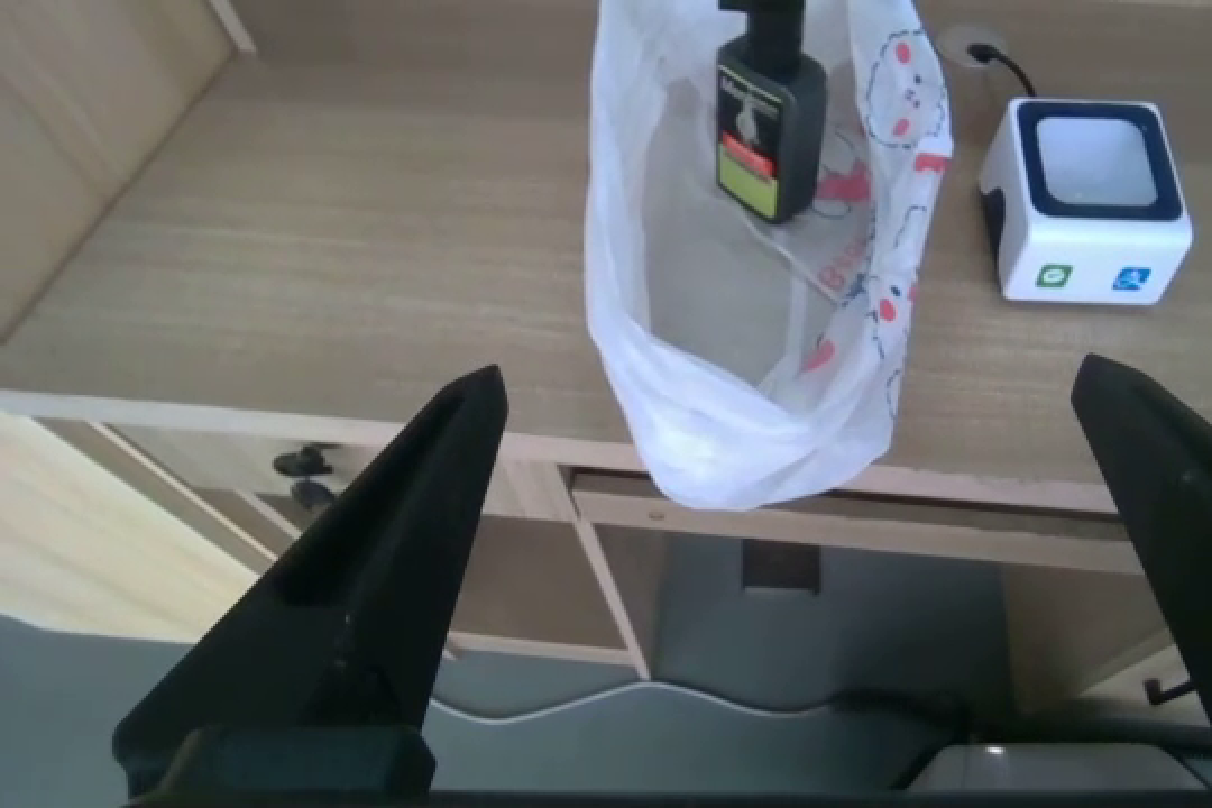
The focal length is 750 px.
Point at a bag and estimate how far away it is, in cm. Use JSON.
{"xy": [750, 315], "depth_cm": 43.7}
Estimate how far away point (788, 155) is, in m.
0.432
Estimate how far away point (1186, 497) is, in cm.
9.8
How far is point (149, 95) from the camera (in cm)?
51.4
